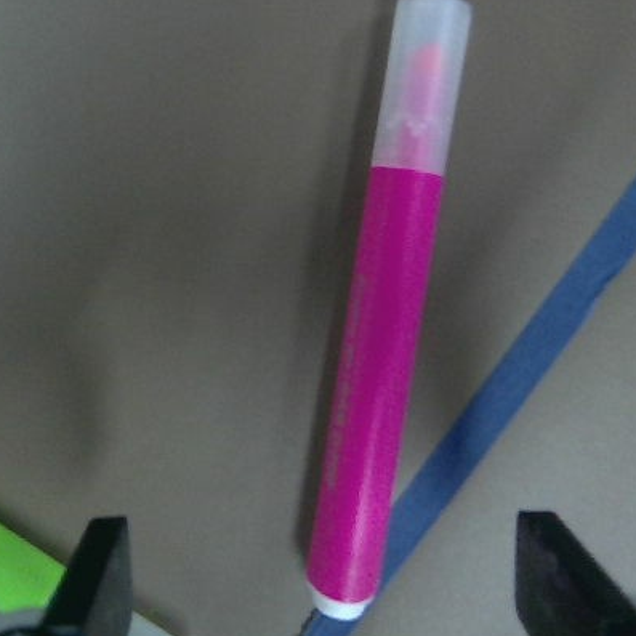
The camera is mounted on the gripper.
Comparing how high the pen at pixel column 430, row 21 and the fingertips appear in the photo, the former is higher.
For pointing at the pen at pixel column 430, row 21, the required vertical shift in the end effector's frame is up.
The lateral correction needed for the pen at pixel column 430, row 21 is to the right.
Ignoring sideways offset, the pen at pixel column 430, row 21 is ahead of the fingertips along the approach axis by 0.007 m.
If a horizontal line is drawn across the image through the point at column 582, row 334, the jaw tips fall below it.
